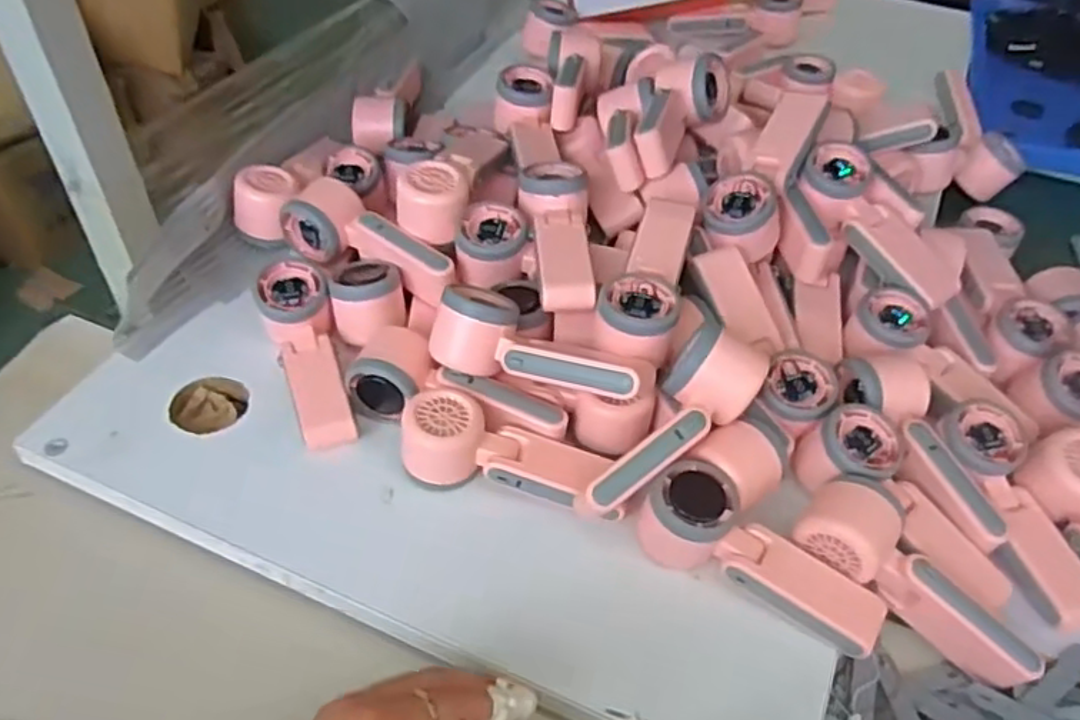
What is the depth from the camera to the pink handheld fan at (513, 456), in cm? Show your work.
Opposite edges: (400, 416), (580, 505)
Physical size parallel to the image plane ~ 14.2 cm
Size in the image = sqrt((580 - 400)**2 + (505 - 416)**2) = 201 px
Focal length ~ 790 px
Depth = focal length * physical size / size in the image = 790 * 14.2 / 201 = 55.8 cm
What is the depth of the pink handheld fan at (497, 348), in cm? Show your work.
Opposite edges: (430, 343), (640, 384)
Physical size parallel to the image plane ~ 15.7 cm
Size in the image = sqrt((640 - 430)**2 + (384 - 343)**2) = 214 px
Depth = focal length * physical size / size in the image = 790 * 15.7 / 214 = 58.0 cm
